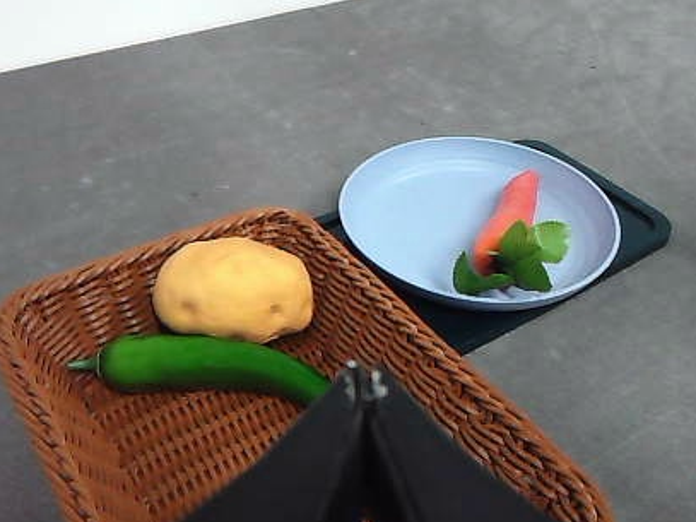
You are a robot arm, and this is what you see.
Need depth of the point at [36, 437] from the camera. Use a full sentence.
The distance between the lens and the point at [36, 437] is 360 mm.
Compute the depth of the wicker basket at [79, 404] in camera coordinates. Use a full sentence.
The wicker basket at [79, 404] sits 426 mm from the camera.
Please verify whether the lens is less than 200 mm from the point at [218, 375]. Return a boolean.
False
what's the real distance the point at [477, 257] to the wicker basket at [79, 404]
Use a full sentence.
As the crow flies, the point at [477, 257] to the wicker basket at [79, 404] is 264 mm.
Measured from the camera, is the point at [592, 394] farther than the point at [21, 218]? Return a boolean.
False
Tell me the distance between the camera and the point at [366, 505]. Use a full sentence.
The point at [366, 505] sits 120 mm from the camera.
